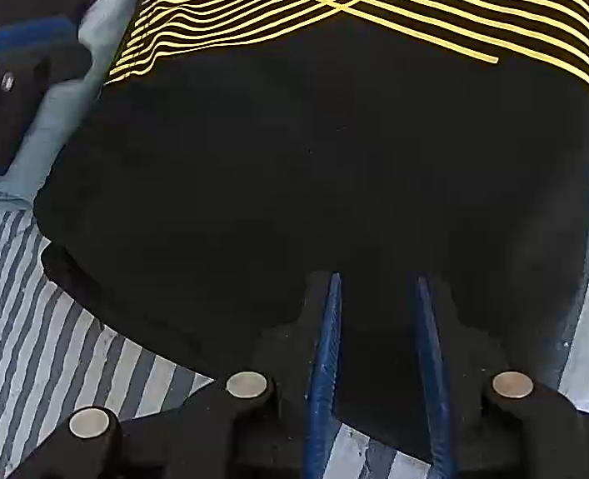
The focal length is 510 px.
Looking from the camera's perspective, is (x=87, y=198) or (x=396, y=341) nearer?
(x=396, y=341)

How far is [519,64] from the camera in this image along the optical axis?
15.0 cm

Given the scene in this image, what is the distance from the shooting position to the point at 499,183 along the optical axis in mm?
144

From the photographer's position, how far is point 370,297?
151 mm

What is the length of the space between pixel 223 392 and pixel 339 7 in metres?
0.173

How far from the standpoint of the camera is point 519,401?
0.241ft

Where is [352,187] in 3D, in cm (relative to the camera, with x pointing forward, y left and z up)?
(16.9, -1.9, 1.7)

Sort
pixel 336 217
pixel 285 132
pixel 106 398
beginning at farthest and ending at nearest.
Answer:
1. pixel 106 398
2. pixel 285 132
3. pixel 336 217

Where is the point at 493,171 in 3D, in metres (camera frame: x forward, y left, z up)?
(0.147, -0.060, 0.020)

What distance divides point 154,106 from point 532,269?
0.566 feet

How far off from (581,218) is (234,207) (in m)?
0.117

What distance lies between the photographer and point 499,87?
6.02 inches

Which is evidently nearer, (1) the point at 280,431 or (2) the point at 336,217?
(1) the point at 280,431

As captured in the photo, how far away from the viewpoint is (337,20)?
0.199 m

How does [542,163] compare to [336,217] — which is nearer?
[542,163]

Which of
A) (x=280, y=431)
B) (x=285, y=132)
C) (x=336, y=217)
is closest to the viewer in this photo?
(x=280, y=431)

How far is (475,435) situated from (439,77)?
0.426ft

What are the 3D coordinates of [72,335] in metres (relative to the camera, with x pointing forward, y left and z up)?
(0.242, 0.113, -0.051)

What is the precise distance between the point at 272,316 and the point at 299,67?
9.9cm

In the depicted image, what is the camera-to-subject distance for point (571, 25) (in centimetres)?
14.1

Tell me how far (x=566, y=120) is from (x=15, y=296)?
304 mm

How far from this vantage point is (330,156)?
17.7 centimetres

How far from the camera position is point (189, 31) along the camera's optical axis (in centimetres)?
23.4
